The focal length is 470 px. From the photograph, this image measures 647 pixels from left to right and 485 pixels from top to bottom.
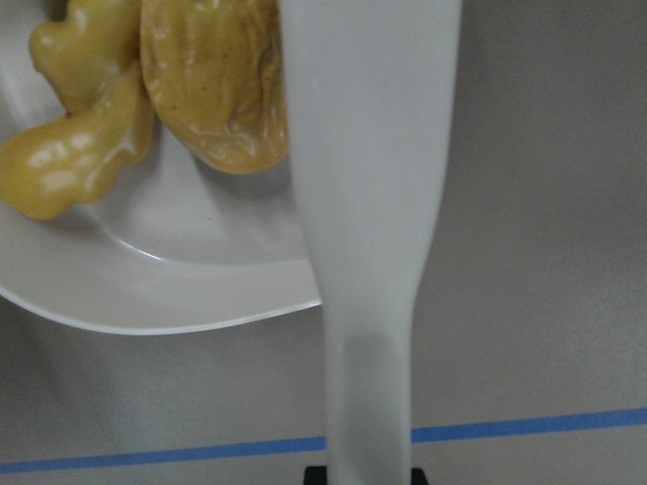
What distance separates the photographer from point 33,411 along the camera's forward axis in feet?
1.111

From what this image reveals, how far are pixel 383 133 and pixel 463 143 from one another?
0.093 metres

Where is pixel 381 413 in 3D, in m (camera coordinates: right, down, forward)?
(0.016, 0.049, 0.132)

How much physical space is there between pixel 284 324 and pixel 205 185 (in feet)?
0.292

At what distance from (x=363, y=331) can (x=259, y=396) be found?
0.585ft

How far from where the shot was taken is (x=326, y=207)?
0.131m

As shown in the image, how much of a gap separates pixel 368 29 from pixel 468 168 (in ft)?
0.346

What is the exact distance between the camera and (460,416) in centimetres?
26.2

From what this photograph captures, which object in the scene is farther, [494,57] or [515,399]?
[515,399]

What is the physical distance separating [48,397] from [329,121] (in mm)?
316

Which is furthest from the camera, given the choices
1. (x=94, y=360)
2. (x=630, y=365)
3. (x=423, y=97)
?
(x=94, y=360)

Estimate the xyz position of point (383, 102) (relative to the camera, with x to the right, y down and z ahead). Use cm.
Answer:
(1.6, -3.8, 12.9)

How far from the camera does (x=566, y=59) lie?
19.0 centimetres

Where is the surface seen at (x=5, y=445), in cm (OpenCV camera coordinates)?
(-24.7, 15.8, 36.0)

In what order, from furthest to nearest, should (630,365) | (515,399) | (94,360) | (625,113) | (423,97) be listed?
(94,360), (515,399), (630,365), (625,113), (423,97)

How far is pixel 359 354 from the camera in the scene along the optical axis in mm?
132

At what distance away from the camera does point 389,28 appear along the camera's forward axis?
0.419 feet

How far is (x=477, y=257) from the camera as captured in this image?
0.227 meters

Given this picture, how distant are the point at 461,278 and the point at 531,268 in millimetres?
32

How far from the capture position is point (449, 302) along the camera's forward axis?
0.784 ft

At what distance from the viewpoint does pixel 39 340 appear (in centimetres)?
31.0

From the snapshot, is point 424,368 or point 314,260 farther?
point 424,368

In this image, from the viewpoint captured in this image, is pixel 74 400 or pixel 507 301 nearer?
pixel 507 301
